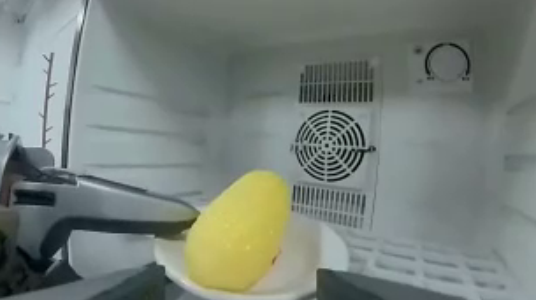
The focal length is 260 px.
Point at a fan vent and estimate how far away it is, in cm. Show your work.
Location: (333, 148)
Endpoints: (305, 121), (355, 171)
Apparent size = √((355 − 305)² + (171 − 121)²) = 71 px
Actual size ≈ 8.0 cm
Depth = focal length × actual size ÷ apparent size = 260 × 8.0 ÷ 71 = 29.3 cm
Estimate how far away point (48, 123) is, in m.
1.999
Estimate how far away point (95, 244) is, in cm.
25.0
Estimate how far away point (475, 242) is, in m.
0.191
